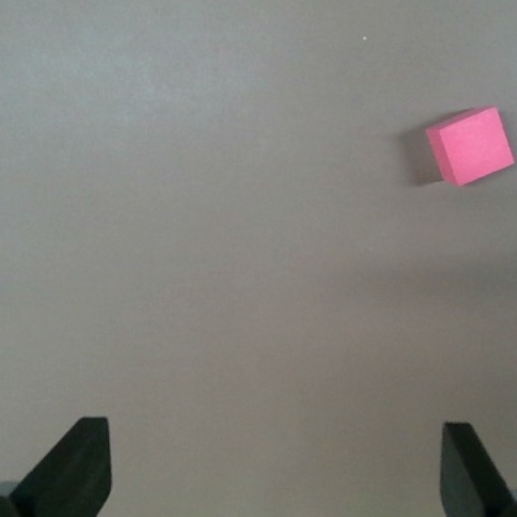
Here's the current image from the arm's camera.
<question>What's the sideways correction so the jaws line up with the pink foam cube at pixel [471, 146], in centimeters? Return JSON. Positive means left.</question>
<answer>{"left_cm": -16.3}</answer>
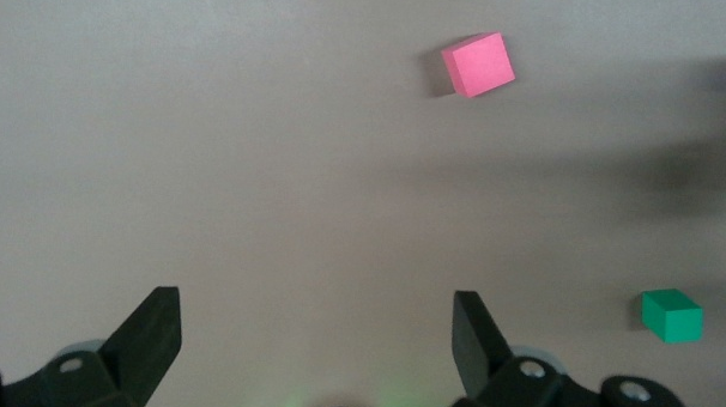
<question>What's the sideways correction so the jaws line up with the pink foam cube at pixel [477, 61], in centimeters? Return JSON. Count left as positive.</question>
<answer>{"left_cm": -16.2}</answer>
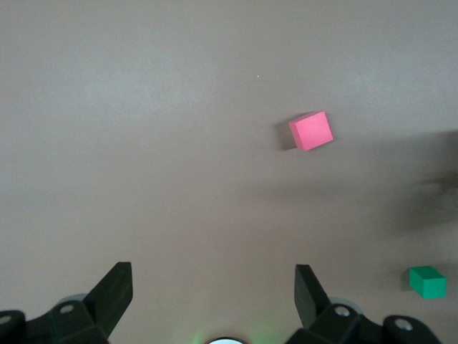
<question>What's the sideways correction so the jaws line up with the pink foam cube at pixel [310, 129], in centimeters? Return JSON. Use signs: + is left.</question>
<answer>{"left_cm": -16.2}</answer>
